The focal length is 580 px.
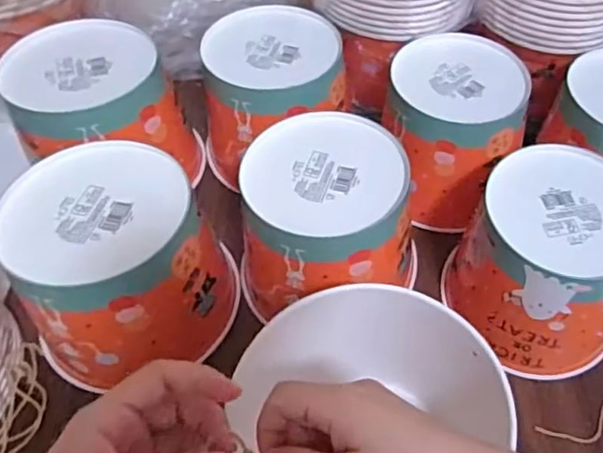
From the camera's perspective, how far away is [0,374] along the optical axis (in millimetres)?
496

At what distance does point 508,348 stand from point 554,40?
301 millimetres

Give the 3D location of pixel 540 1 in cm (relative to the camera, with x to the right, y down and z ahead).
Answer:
(22.6, -21.3, 50.9)

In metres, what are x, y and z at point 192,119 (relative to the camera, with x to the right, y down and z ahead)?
(-0.127, -0.133, 0.740)

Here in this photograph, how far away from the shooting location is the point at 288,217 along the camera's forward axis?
17.22 inches

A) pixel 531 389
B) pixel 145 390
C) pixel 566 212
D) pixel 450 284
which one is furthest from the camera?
pixel 450 284

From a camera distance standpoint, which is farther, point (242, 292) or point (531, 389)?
point (242, 292)

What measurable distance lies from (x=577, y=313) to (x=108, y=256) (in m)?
0.337

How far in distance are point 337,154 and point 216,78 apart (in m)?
0.144

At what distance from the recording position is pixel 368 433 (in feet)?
0.938

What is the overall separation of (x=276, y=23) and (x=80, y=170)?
0.239m

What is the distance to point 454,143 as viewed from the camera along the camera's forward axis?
0.501m

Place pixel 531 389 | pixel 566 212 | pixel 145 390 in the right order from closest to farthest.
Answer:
1. pixel 145 390
2. pixel 566 212
3. pixel 531 389

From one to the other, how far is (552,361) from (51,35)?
53.4 cm

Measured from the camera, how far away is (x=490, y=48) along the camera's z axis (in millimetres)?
551

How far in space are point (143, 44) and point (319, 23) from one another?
6.56 inches

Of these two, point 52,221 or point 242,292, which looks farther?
point 242,292

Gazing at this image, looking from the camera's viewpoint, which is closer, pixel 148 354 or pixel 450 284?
pixel 148 354

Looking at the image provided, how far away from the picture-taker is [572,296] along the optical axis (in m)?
0.396

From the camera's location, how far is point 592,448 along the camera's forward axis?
17.58 inches

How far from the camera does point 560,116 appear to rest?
0.518 m

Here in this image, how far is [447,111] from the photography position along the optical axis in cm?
49.8

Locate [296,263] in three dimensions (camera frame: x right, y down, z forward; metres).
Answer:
(-0.001, 0.027, 0.445)
